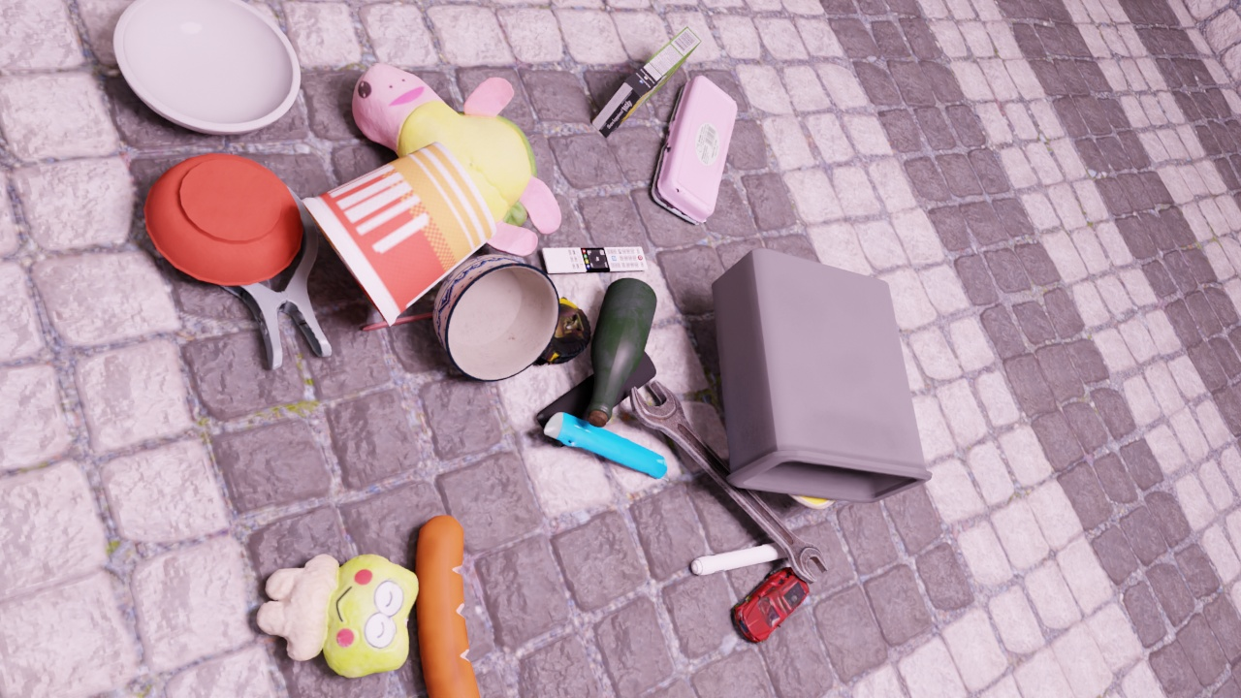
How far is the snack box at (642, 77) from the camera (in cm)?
104.1
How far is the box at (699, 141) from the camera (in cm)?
107.5
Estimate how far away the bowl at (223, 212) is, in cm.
73.0
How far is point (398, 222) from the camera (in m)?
0.701
